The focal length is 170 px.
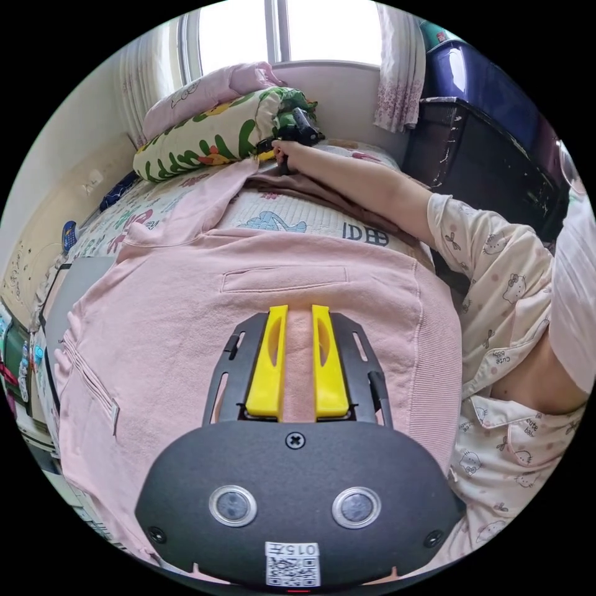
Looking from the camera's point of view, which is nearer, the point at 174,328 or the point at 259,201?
the point at 174,328

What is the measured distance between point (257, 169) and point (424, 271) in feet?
1.83

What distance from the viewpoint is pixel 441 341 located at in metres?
0.18

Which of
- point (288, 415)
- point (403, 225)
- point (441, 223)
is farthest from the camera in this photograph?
point (403, 225)

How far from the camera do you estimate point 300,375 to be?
168 millimetres

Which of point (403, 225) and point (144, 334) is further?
point (403, 225)

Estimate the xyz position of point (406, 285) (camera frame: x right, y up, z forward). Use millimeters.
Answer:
(153, 27, 221)

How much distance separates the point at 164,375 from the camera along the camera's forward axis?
6.08 inches

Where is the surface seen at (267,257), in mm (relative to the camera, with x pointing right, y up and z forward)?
(-49, 71, 257)

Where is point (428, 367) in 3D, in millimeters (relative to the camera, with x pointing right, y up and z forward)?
(153, -75, 167)

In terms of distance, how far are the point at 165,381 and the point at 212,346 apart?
0.237ft

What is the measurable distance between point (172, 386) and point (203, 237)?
26.9 cm

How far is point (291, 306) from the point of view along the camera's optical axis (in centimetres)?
20.9

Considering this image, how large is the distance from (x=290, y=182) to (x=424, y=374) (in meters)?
0.49

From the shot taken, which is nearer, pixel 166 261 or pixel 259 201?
pixel 166 261

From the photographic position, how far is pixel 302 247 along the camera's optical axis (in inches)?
10.40

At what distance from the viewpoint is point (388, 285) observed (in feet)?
0.71

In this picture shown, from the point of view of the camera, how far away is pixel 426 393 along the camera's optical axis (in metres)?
0.15

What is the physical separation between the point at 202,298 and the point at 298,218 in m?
0.25

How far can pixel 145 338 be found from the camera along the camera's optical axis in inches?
7.00

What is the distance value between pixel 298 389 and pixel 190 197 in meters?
0.65

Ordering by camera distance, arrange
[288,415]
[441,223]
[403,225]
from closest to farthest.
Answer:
[288,415] < [441,223] < [403,225]

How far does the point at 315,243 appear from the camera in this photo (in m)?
0.27
